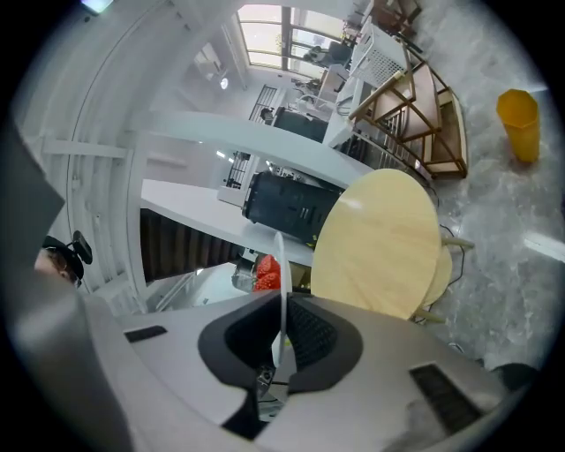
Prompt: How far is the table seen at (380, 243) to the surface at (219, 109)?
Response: 24.2 feet

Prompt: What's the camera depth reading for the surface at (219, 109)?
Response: 15.0 feet

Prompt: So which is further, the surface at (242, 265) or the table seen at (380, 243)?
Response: the surface at (242, 265)

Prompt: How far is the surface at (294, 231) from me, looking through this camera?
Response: 4.4 feet

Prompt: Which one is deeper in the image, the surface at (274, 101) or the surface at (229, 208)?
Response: the surface at (274, 101)

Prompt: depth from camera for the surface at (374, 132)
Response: 3.4 feet

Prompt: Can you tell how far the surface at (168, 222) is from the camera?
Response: 5.5 feet

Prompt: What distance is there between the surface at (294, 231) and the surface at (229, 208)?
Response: 4.0 feet

